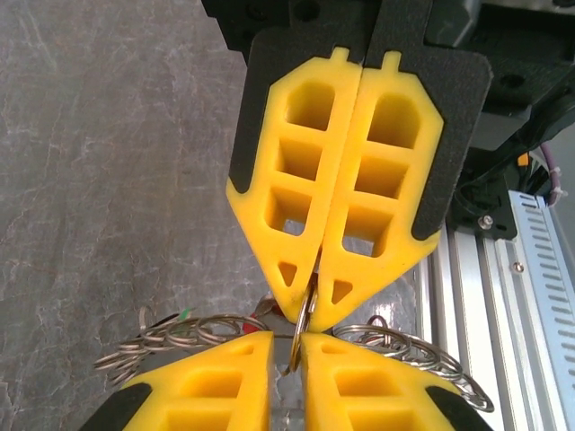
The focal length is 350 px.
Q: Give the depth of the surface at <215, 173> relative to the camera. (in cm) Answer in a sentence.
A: The depth of the surface at <215, 173> is 34.8 cm.
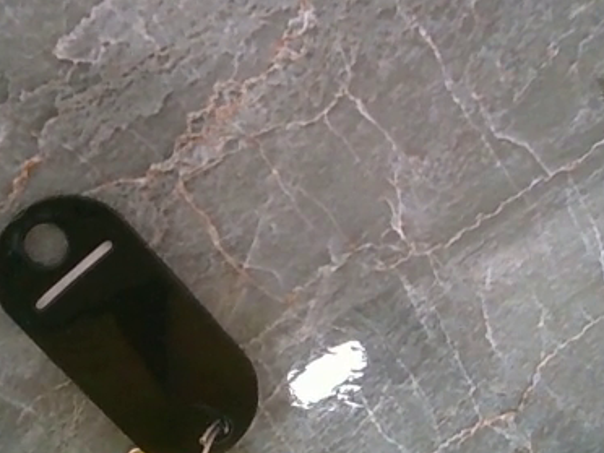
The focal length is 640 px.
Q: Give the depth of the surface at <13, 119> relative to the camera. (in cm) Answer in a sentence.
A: The depth of the surface at <13, 119> is 8.6 cm.
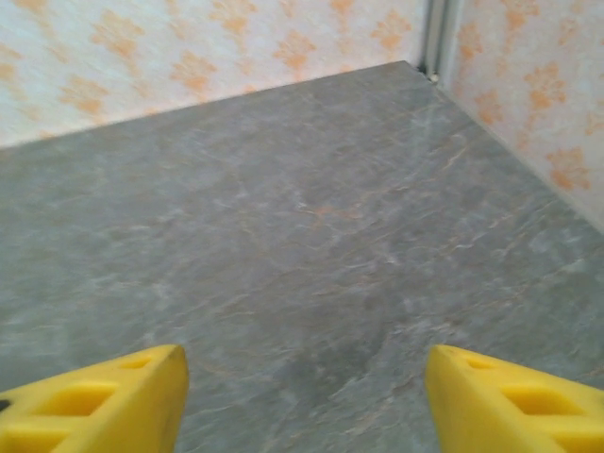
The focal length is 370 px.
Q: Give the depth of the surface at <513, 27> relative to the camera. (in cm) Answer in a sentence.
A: The depth of the surface at <513, 27> is 40.8 cm.
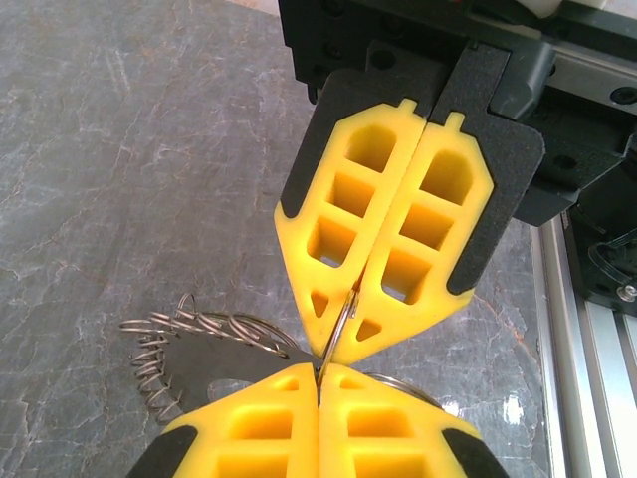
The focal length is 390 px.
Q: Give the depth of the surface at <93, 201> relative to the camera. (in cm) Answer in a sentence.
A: The depth of the surface at <93, 201> is 29.4 cm.
